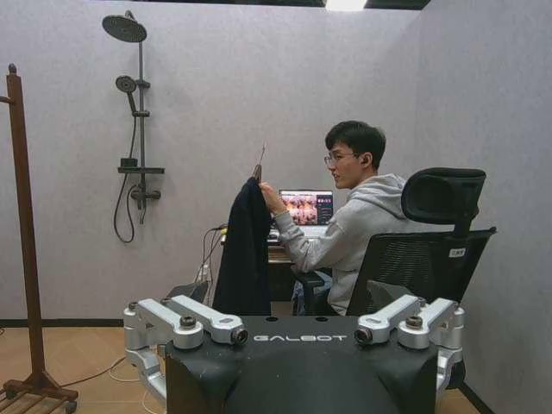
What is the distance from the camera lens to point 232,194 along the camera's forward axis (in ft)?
7.336

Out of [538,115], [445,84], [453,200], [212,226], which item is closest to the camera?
[453,200]

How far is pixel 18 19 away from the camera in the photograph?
209.5 centimetres

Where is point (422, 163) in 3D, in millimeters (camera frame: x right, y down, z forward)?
(927, -290, 2106)

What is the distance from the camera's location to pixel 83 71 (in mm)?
2139

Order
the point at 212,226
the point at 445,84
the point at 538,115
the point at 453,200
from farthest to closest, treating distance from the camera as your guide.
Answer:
the point at 212,226
the point at 445,84
the point at 538,115
the point at 453,200

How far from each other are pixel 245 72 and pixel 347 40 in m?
0.681

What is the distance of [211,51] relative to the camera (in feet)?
7.044

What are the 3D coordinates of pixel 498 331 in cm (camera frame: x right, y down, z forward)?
(96.8, 52.3, 144.6)

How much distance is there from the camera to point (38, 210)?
222.8 cm

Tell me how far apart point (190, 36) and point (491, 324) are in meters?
2.287

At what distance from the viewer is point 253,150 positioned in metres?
2.227

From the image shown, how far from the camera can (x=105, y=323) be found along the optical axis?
7.655 feet

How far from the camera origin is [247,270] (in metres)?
1.064

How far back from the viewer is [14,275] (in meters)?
2.278

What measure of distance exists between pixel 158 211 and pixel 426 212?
177.1 cm

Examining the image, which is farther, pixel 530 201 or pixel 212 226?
pixel 212 226

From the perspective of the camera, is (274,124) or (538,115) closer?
(538,115)

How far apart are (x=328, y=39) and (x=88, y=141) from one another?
5.521ft

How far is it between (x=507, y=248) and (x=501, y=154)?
40.1 cm

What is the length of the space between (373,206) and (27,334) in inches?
93.04

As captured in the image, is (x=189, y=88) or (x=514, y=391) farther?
(x=189, y=88)

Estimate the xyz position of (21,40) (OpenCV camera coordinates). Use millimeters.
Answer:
(-1579, -1068, 2108)
